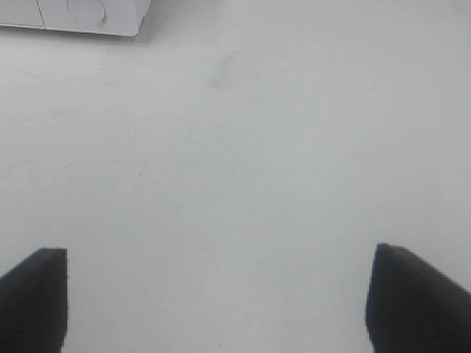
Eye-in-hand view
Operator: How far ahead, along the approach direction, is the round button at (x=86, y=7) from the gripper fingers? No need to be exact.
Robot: 409 mm
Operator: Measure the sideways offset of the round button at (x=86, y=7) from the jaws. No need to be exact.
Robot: left by 115 mm
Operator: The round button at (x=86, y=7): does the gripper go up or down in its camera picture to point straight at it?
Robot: up
